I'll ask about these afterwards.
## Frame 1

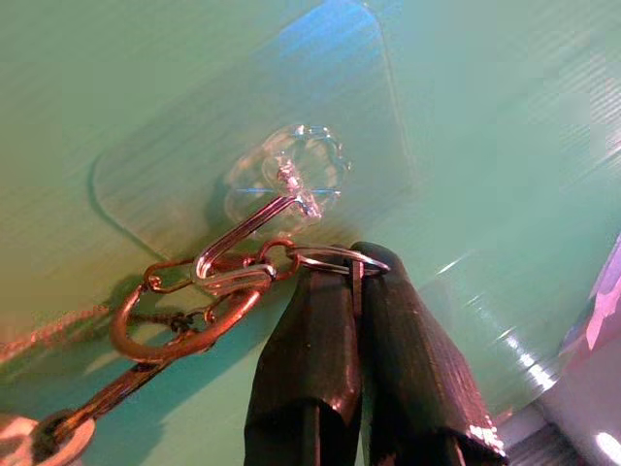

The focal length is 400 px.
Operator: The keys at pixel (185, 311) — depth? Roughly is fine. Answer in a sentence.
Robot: The keys at pixel (185, 311) is at a depth of 0.10 m.
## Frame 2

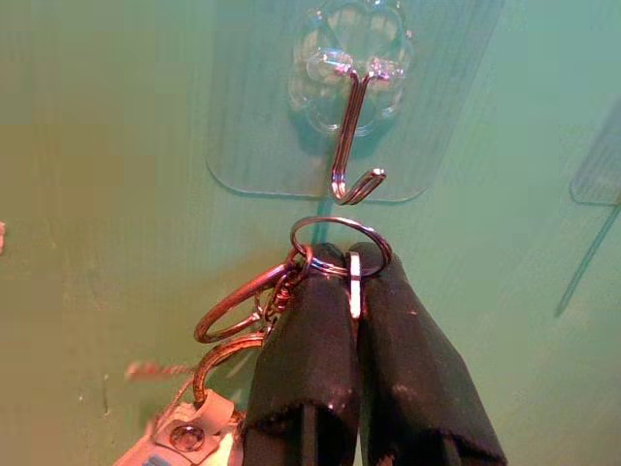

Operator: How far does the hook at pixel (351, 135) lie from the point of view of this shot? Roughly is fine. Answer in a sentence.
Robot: The estimated depth of the hook at pixel (351, 135) from the camera is 0.10 m.
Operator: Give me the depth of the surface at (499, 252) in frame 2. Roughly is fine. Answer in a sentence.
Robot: Relative to the camera, the surface at (499, 252) in frame 2 sits at a depth of 0.14 m.
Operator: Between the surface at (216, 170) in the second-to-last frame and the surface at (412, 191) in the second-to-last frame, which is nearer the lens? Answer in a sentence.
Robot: Checking the surface at (412, 191) in the second-to-last frame against the surface at (216, 170) in the second-to-last frame, the one with less depth is the surface at (216, 170) in the second-to-last frame.
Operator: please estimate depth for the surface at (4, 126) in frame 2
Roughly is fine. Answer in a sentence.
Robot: The depth of the surface at (4, 126) in frame 2 is 0.08 m.
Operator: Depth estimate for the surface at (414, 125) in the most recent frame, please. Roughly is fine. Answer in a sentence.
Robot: Measured from the camera, the surface at (414, 125) in the most recent frame is 0.10 m away.
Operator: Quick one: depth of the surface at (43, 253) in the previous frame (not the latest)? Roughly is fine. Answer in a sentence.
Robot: From the lens, the surface at (43, 253) in the previous frame (not the latest) is about 0.08 m away.
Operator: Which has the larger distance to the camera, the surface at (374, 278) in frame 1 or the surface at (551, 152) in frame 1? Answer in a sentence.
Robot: Out of the surface at (374, 278) in frame 1 and the surface at (551, 152) in frame 1, the one further from the camera is the surface at (551, 152) in frame 1.
